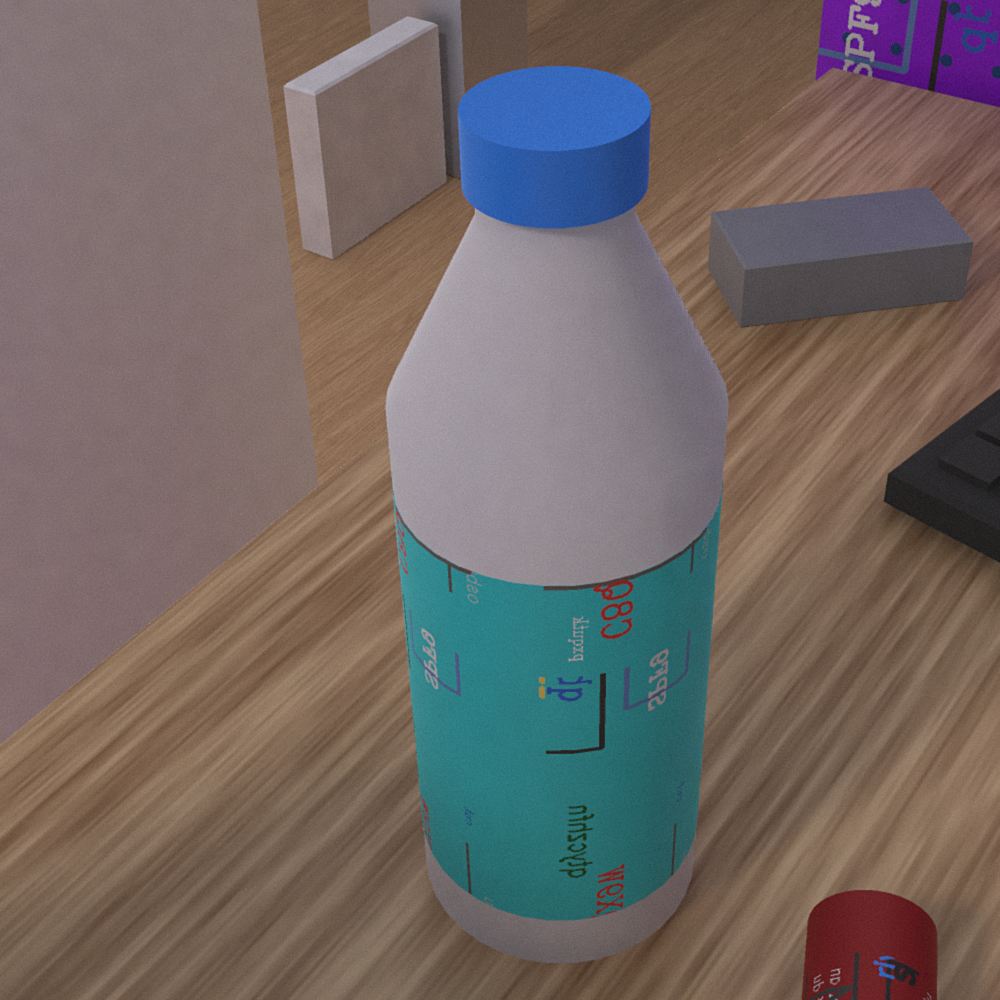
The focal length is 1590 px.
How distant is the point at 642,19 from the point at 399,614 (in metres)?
2.595

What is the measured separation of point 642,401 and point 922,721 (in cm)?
16.8

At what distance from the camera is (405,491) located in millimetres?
278

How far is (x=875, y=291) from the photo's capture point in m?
0.526

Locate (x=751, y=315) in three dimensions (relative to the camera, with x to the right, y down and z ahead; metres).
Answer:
(0.083, -0.061, 0.523)

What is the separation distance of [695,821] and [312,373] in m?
1.703

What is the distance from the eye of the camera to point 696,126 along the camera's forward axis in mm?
2511

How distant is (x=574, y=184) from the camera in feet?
0.787

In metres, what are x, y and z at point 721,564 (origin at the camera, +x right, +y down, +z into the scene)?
(0.061, 0.018, 0.436)

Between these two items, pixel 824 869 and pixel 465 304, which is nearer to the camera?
pixel 465 304

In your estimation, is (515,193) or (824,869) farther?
(824,869)

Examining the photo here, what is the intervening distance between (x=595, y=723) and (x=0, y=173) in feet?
1.903

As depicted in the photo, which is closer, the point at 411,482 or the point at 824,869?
the point at 411,482

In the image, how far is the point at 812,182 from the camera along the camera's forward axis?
1.977 ft

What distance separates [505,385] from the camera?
256 millimetres

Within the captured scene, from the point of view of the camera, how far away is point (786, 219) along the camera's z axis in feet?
1.753

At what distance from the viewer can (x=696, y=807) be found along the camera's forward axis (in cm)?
33.8

